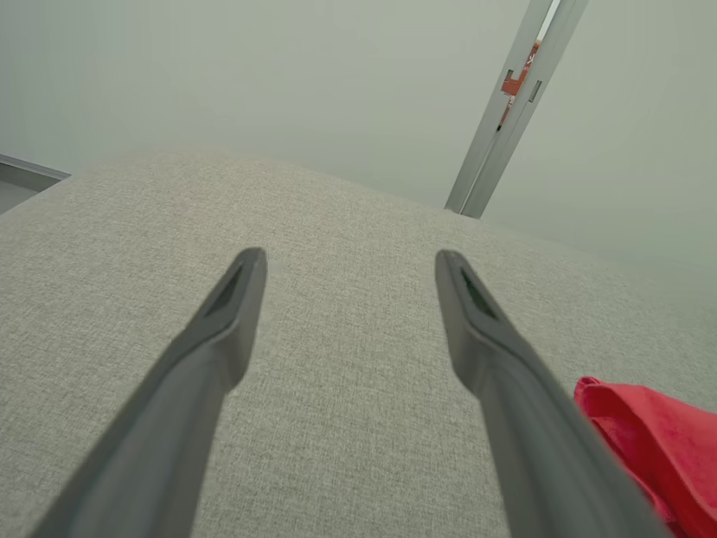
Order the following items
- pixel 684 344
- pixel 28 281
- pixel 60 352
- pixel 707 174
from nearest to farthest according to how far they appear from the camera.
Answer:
pixel 60 352
pixel 28 281
pixel 684 344
pixel 707 174

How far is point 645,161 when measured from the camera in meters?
0.724

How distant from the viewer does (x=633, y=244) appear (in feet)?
2.659

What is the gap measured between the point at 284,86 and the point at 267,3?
130 millimetres

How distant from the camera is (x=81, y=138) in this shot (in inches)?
31.70

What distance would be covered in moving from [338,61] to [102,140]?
0.504 m

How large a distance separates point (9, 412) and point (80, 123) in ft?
2.629

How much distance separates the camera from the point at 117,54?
71.1cm

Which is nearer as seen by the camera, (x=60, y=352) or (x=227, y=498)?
(x=227, y=498)

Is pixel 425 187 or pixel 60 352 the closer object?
pixel 60 352

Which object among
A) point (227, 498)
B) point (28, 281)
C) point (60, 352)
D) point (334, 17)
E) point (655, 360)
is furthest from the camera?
point (334, 17)

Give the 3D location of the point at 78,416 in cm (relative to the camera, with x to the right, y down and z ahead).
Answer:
(-13.2, 7.0, 19.5)

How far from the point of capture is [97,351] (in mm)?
222

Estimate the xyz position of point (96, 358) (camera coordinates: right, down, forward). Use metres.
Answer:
(-0.139, 0.047, 0.219)

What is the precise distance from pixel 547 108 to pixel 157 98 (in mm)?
693

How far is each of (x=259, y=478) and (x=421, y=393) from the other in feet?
0.337

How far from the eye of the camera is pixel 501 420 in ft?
0.245

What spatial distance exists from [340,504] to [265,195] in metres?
0.281

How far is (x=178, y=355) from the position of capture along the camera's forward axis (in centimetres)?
7.3

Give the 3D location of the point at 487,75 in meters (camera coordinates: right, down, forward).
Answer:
(0.211, -0.317, 0.680)

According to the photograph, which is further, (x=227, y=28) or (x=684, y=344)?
(x=227, y=28)

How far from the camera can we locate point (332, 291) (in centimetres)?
30.4

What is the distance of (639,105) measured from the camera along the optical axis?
679 mm
